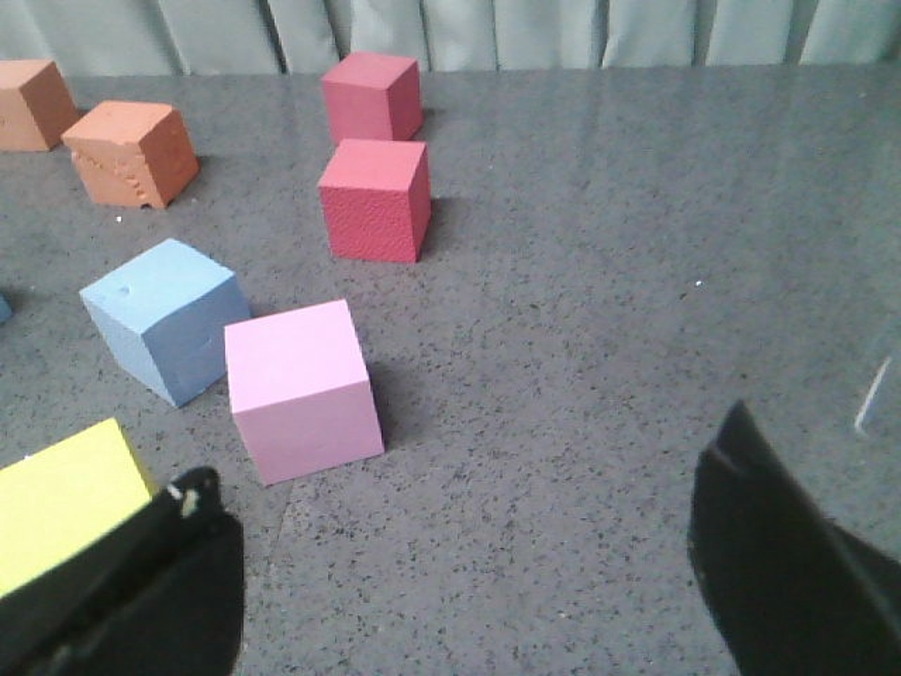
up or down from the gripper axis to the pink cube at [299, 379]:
down
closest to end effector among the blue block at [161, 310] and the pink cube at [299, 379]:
the pink cube
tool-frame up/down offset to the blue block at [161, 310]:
down 5.1 cm
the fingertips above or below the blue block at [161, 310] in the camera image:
below
